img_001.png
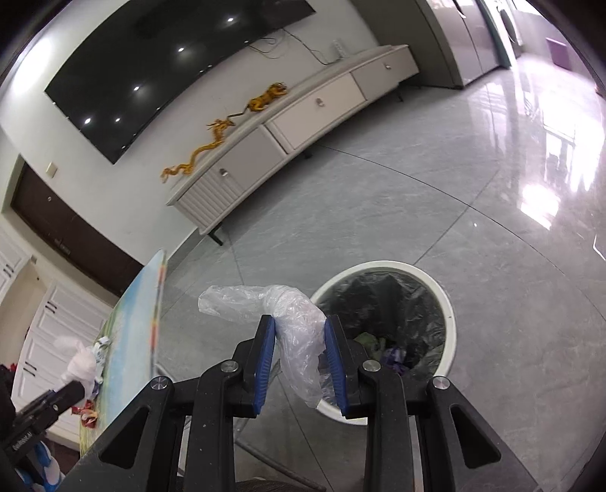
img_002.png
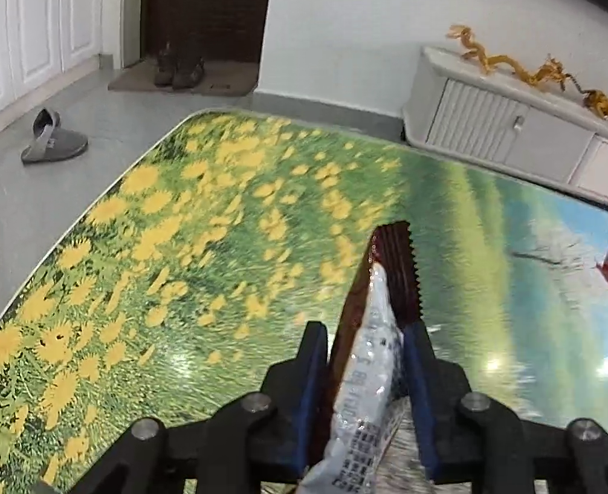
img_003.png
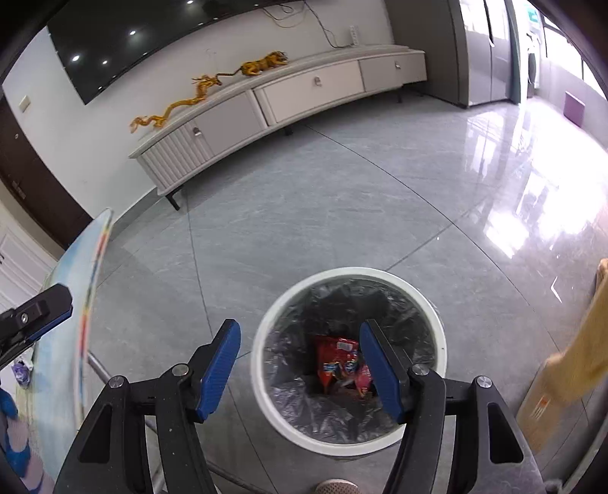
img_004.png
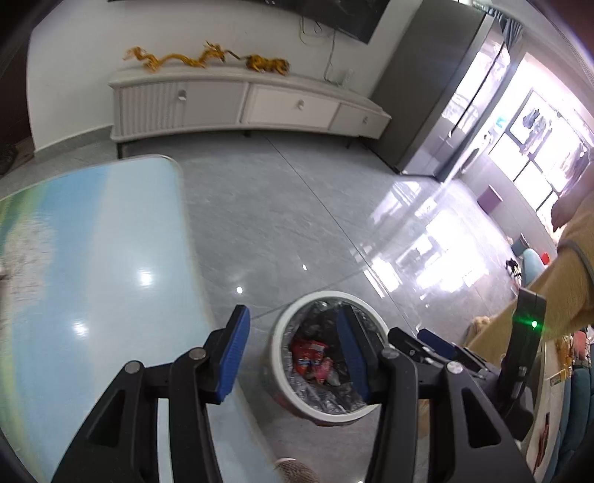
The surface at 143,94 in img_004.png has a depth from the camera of twenty-three inches.
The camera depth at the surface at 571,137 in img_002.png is thirty-eight inches.
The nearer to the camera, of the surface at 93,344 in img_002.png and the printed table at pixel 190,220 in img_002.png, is the surface at 93,344 in img_002.png.
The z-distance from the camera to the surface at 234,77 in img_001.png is forty inches.
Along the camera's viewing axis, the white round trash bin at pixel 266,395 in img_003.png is ten inches out.
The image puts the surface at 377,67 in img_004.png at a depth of fifty-one inches.
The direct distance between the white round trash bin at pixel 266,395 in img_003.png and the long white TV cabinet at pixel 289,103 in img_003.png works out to forty-seven inches.
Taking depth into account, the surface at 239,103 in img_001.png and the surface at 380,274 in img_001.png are fifty-two inches apart.
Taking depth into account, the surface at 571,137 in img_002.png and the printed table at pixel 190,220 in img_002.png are forty-nine inches apart.
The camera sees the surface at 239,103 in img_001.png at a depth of forty-four inches.
